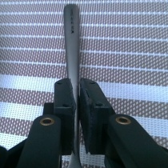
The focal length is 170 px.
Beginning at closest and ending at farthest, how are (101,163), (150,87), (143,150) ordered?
(143,150), (101,163), (150,87)

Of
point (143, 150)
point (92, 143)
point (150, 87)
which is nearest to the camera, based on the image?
point (143, 150)

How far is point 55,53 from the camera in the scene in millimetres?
139

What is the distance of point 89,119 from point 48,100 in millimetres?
58

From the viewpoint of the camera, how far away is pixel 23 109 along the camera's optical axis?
4.93 inches

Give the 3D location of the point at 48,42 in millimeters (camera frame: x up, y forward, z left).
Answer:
(35, 143, 30)

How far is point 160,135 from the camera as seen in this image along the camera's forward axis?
11.8 cm

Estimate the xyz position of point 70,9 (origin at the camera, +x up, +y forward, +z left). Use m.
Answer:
(0.057, 0.131, 0.010)

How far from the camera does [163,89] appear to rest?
127 mm

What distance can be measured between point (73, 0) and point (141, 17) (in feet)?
0.199

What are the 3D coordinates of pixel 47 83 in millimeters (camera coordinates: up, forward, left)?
(0, 131, 28)

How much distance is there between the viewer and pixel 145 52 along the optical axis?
0.137 meters

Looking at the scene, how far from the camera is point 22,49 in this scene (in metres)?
0.142

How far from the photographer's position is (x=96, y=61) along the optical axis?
0.444ft

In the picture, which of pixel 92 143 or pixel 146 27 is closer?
pixel 92 143

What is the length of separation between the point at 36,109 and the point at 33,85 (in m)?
0.019

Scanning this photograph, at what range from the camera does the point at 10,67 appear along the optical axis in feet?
0.448

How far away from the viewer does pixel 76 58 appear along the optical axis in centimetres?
11.3

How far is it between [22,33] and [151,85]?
11.2 centimetres

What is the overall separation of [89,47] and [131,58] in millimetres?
32

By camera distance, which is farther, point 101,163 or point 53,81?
point 53,81
